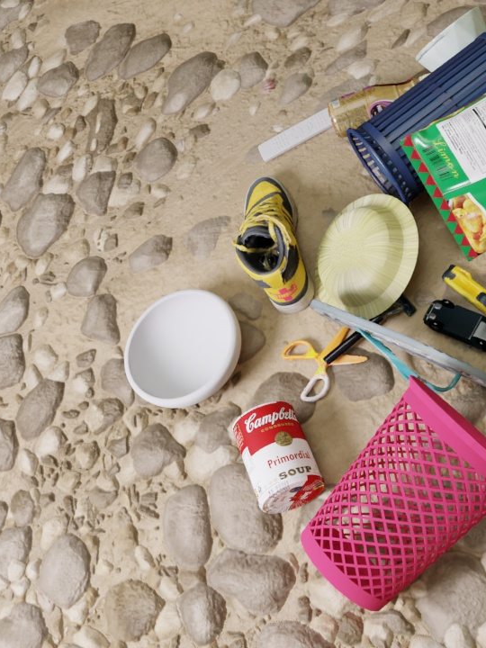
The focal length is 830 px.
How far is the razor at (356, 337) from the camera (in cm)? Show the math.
Edge pixels: (323, 358), (413, 304)
True span across the line of sight: about 14.4 cm
Span in pixels = sqrt((413 - 323)^2 + (358 - 304)^2) = 105 px
Depth = focal length * true span / span in pixels = 830 * 14.4 / 105 = 113.8 cm
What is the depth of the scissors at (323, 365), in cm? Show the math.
Edge pixels: (283, 359), (352, 330)
True span across the line of sight: about 10.2 cm
Span in pixels = sqrt((352 - 283)^2 + (359 - 330)^2) = 75 px
Depth = focal length * true span / span in pixels = 830 * 10.2 / 75 = 112.9 cm
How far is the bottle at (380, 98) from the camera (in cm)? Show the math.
Edge pixels: (338, 134), (426, 72)
True span across the line of sight: about 16.5 cm
Span in pixels = sqrt((426 - 338)^2 + (134 - 72)^2) = 108 px
Depth = focal length * true span / span in pixels = 830 * 16.5 / 108 = 126.8 cm
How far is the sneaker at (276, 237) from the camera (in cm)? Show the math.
Edge pixels: (257, 179), (288, 313)
True span across the line of sight: about 19.9 cm
Span in pixels = sqrt((288 - 257)^2 + (313 - 179)^2) = 138 px
Depth = focal length * true span / span in pixels = 830 * 19.9 / 138 = 119.7 cm
